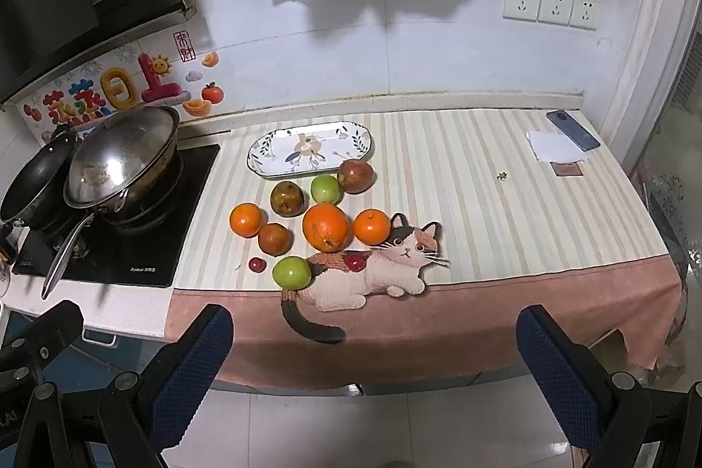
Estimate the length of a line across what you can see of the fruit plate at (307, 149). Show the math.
Actual size: about 28.3 cm
Edge pixels: (247, 157), (371, 141)
Apparent size = sqrt((371 - 247)^2 + (157 - 141)^2) = 125 px
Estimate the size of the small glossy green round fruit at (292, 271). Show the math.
Actual size: about 5.5 cm
Edge pixels: (292, 255), (292, 290)
Apparent size = 290 - 255 = 35 px
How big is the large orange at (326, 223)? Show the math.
Actual size: about 8.1 cm
Edge pixels: (326, 203), (326, 251)
Apparent size = 251 - 203 = 48 px
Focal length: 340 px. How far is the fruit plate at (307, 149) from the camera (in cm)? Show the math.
Distance = focal length * actual size / apparent size = 340 * 28.3 / 125 = 77.0 cm
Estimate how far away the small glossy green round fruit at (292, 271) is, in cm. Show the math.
Distance = focal length * actual size / apparent size = 340 * 5.5 / 35 = 53.4 cm
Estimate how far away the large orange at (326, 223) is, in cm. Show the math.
Distance = focal length * actual size / apparent size = 340 * 8.1 / 48 = 57.4 cm
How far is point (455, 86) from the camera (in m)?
0.806
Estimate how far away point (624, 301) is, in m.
0.484
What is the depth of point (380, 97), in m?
0.815
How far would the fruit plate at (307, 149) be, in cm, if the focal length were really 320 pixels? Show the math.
Distance = focal length * actual size / apparent size = 320 * 28.3 / 125 = 72.4 cm
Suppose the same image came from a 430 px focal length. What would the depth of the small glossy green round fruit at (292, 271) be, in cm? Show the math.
Distance = focal length * actual size / apparent size = 430 * 5.5 / 35 = 67.6 cm
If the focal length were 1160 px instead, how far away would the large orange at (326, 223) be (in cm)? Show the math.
Distance = focal length * actual size / apparent size = 1160 * 8.1 / 48 = 195.8 cm
